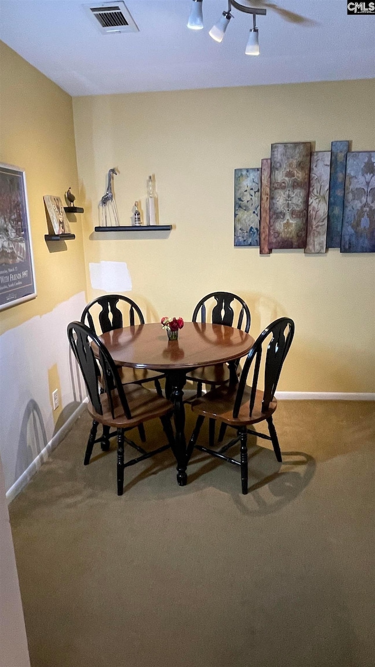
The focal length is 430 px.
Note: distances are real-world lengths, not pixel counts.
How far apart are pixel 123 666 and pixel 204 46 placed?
9.51 ft

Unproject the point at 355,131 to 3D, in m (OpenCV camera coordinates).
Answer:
(1.21, -1.45, 3.10)

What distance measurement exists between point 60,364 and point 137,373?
580mm

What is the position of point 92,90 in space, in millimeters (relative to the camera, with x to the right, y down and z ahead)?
(-683, -1753, 3109)

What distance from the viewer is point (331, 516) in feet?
7.10

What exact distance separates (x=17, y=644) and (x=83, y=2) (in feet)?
7.79

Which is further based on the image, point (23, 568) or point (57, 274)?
point (57, 274)

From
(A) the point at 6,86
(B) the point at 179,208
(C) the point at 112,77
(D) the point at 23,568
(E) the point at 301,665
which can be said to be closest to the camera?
(E) the point at 301,665

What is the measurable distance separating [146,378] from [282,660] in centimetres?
162

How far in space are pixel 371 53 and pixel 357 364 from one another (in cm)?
213

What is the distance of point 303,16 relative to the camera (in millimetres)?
2072

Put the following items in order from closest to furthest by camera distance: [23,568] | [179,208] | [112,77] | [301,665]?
[301,665] < [23,568] < [112,77] < [179,208]

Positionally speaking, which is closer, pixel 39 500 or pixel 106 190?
pixel 39 500

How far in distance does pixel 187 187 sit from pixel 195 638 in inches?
112

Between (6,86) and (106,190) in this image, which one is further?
(106,190)

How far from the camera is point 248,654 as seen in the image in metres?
1.49

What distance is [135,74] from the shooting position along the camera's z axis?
2.82 m

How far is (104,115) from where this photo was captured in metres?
3.25

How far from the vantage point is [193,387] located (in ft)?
12.2

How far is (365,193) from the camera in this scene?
3.17 meters

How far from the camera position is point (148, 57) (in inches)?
100

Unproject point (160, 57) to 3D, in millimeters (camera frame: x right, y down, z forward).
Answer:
(-158, -1629, 2547)

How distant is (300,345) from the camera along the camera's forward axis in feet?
11.5
